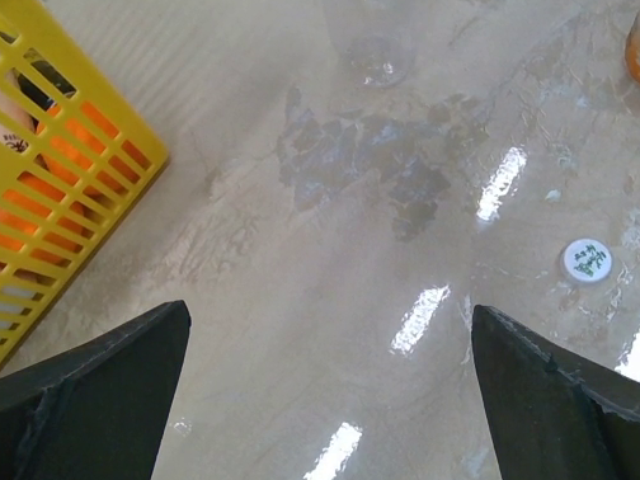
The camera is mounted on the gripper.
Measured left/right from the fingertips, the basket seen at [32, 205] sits 209 millimeters to the left.
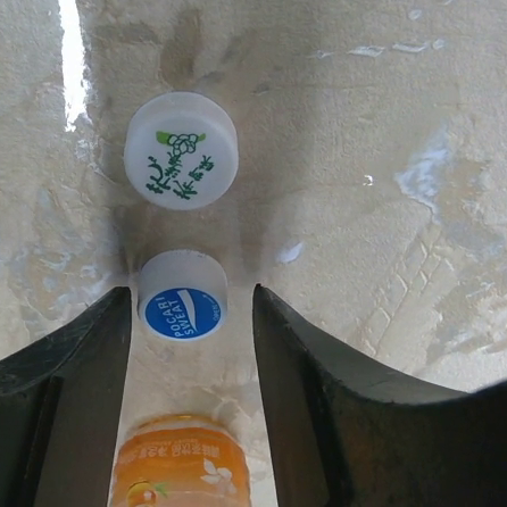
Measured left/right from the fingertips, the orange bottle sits 5 millimeters to the left.
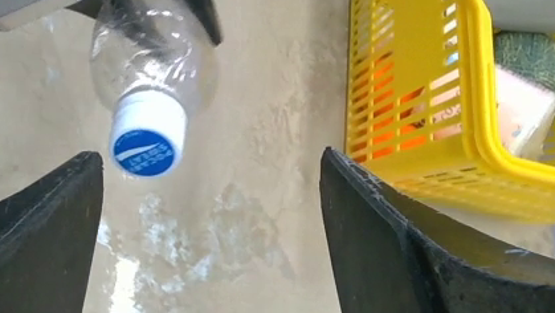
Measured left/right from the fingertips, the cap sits 25 millimeters to the left.
